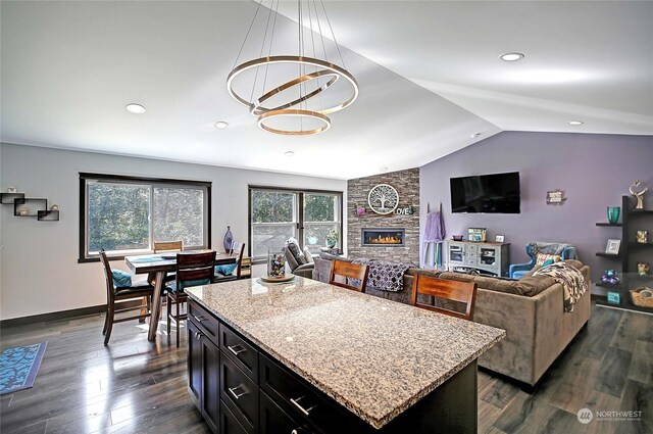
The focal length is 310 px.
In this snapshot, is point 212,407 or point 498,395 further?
point 498,395

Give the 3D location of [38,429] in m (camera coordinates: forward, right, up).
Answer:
(2.08, -1.93, -1.42)

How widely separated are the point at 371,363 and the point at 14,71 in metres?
3.57

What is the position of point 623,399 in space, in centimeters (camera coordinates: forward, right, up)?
(232, 222, -136)

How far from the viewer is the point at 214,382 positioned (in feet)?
5.99

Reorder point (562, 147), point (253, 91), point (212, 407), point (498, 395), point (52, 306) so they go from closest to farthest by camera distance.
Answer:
1. point (212, 407)
2. point (498, 395)
3. point (253, 91)
4. point (52, 306)
5. point (562, 147)

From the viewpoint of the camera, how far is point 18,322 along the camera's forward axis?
397 centimetres

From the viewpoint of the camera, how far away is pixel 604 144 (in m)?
5.06

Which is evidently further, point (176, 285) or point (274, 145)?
point (274, 145)

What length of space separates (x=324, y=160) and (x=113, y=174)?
3.53 meters

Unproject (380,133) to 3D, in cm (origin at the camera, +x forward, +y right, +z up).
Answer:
(512, 88, 138)

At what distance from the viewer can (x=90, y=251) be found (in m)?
4.56

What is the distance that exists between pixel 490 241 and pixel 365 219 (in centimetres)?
286

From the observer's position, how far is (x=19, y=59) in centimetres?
245

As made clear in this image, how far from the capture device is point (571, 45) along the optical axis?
2.12 m

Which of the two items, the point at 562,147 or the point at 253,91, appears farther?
the point at 562,147

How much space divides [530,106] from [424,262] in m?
4.25

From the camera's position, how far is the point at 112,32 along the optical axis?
2.27 meters

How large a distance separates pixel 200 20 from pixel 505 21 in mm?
2091

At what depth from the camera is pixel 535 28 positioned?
1990mm

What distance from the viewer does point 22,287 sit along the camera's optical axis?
4.02 m

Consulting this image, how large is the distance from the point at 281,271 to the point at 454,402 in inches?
62.0

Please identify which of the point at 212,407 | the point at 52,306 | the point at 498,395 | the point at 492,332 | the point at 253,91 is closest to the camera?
the point at 492,332
